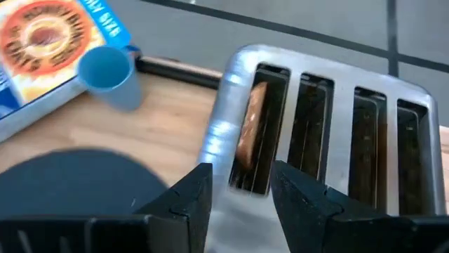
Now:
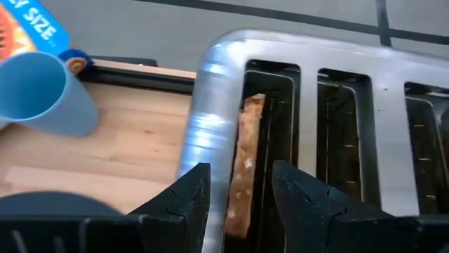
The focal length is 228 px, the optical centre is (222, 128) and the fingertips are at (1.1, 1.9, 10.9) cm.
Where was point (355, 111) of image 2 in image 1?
[324, 104]
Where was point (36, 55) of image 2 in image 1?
[110, 47]
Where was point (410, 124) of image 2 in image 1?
[354, 116]
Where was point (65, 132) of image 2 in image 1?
[120, 104]
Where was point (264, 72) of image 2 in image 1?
[268, 73]
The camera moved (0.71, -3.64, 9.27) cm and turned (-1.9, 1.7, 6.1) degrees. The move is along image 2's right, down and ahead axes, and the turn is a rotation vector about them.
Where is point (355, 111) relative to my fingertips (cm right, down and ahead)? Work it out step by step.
Same point in image 1: (324, 104)
Lens distortion: small
With the camera's turn undone = (324, 104) rotated by (1.9, -1.7, -6.1) degrees = (313, 86)
Disparity in x = 313 − 355 = -42 px
Pixels from centre = 313 − 222 = 91 px
Depth = (focal length × move right − pixels from centre × move ahead) / disparity = (228 × 0.71 − 91 × 9.27) / (-42) = (161.88 − 843.57) / (-42) = -681.69 / (-42) = 16.2 cm
Right of the camera = (x − centre x) × depth / focal length = (355 − 222) × 16.2 / 228 = 9.4 cm
Down from the camera = (y − centre y) × depth / focal length = (111 − 128) × 16.2 / 228 = -1.2 cm
From the fingertips = (right, down, depth) − fingertips = (9.4, -1.2, 16.2) − (1.1, 1.9, 10.9) = (8.3, -3.1, 5.3) cm
Between the fingers? no
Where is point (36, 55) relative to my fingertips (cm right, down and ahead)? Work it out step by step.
Same point in image 1: (110, 47)
Lens distortion: small
With the camera's turn undone = (110, 47) rotated by (1.9, -1.7, -6.1) degrees = (91, 50)
Disparity in x = 91 − 36 = 55 px
Pixels from centre = 91 − 222 = -131 px
Depth = (focal length × move right − pixels from centre × move ahead) / disparity = (228 × 0.71 − (-131) × 9.27) / 55 = (161.88 − (-1214.37)) / 55 = 1376.25 / 55 = 25.0 cm
Right of the camera ≈ -20.8 cm
Down from the camera ≈ -8.1 cm
From the fingertips = (right, down, depth) − fingertips = (-20.8, -8.1, 25.0) − (1.1, 1.9, 10.9) = (-21.9, -10.0, 14.1) cm
Between the fingers? no
